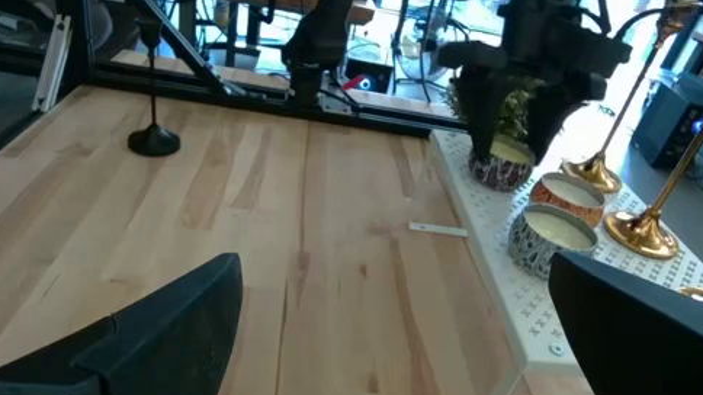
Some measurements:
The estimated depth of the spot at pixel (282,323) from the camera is 44.1 cm.
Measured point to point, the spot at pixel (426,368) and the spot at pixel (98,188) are 41.9 cm apart.
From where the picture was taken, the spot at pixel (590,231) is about 34.8 cm away.
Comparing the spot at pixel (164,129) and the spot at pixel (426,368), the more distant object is the spot at pixel (164,129).
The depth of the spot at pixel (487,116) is 42.0 cm.
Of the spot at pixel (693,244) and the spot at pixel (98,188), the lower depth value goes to the spot at pixel (98,188).
